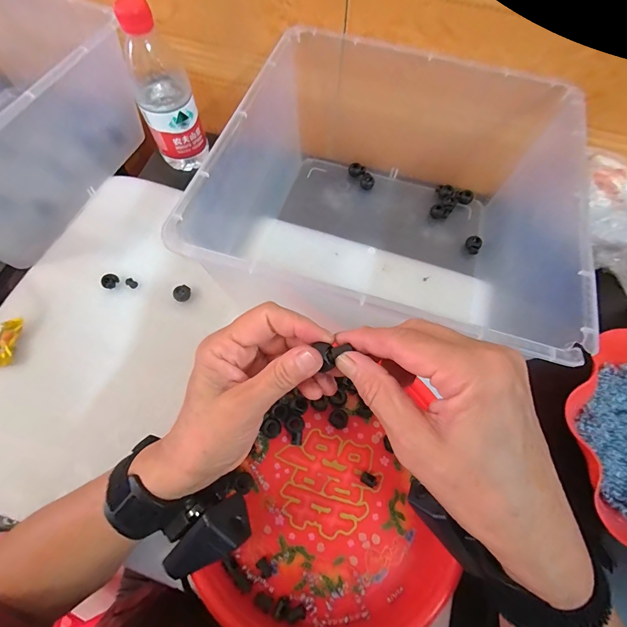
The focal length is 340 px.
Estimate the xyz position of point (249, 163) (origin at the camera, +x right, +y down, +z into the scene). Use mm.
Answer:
(-62, -145, 335)

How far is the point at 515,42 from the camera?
329mm

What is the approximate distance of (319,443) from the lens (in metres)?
0.323

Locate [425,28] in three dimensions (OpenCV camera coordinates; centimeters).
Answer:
(10.9, -27.8, 33.6)

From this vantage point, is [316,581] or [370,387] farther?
[316,581]

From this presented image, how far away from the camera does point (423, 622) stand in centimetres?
25.6

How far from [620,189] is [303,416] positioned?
0.403 m

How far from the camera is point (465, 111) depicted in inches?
15.62

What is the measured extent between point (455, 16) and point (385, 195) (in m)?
0.185

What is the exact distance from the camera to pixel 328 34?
363 mm

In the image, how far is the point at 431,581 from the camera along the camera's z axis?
0.887ft

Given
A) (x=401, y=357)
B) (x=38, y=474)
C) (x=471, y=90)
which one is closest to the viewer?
(x=401, y=357)

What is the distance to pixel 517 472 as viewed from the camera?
5.66 inches

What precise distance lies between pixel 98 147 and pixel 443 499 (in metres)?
0.576

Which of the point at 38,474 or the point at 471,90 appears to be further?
the point at 471,90

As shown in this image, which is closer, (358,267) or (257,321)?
(257,321)

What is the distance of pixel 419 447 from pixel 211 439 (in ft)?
0.375

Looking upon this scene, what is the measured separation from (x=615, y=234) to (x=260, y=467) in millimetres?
438

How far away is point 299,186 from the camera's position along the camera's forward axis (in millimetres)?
454

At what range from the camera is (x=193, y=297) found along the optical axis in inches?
15.11

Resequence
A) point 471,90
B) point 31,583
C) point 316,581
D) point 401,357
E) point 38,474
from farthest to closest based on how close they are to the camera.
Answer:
point 471,90, point 38,474, point 316,581, point 31,583, point 401,357

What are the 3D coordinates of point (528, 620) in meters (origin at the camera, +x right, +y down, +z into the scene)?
(0.115, 0.165, 0.185)

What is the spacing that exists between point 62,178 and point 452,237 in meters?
0.525
